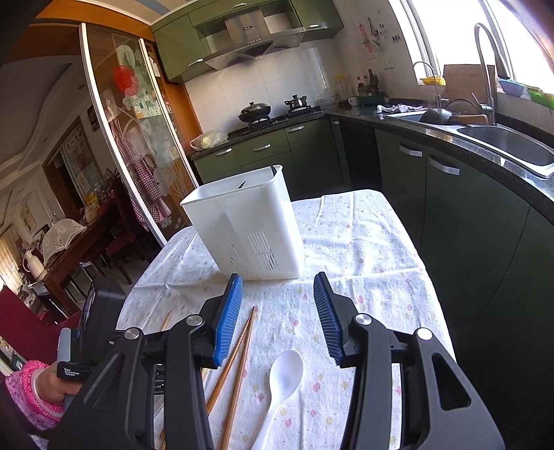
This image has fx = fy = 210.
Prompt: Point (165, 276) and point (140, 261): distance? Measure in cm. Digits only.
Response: 218.7

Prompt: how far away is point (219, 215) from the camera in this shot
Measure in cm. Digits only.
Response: 26.9

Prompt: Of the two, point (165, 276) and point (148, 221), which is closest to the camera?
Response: point (165, 276)

